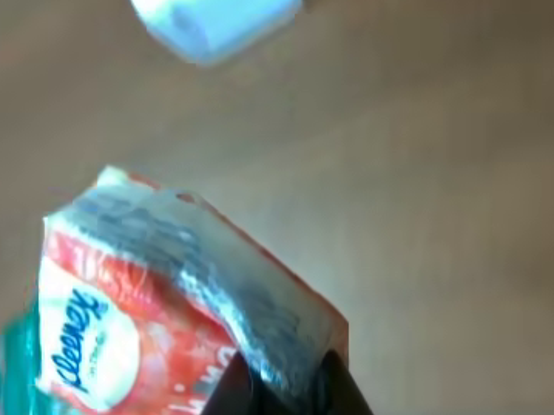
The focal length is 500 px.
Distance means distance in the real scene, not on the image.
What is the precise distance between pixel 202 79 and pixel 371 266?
0.174m

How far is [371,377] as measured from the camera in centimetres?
24.2

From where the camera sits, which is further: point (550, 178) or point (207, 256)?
point (550, 178)

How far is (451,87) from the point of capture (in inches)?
9.50

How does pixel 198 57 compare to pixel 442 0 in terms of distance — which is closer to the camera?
pixel 442 0

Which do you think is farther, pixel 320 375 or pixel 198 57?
pixel 198 57

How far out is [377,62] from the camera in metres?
0.266

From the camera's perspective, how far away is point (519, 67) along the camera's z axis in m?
0.225

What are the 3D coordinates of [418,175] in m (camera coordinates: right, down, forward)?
(0.070, -0.016, 0.244)

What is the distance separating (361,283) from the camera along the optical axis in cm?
25.2

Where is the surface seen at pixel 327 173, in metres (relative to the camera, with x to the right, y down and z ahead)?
(0.028, -0.019, 0.272)

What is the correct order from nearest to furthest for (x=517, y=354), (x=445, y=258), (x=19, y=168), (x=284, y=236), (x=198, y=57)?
1. (x=517, y=354)
2. (x=445, y=258)
3. (x=284, y=236)
4. (x=198, y=57)
5. (x=19, y=168)

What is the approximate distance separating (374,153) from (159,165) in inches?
6.21

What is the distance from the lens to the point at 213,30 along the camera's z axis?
30.1 centimetres

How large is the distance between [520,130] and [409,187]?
0.185ft

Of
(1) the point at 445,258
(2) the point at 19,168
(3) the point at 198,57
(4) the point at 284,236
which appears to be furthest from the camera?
(2) the point at 19,168

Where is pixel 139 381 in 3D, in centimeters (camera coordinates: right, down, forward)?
(-3.0, 3.8, 11.2)

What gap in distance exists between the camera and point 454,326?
224 millimetres

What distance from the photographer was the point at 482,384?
21.5cm

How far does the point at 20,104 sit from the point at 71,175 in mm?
116

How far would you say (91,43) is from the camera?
0.414m

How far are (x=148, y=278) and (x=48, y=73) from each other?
409mm
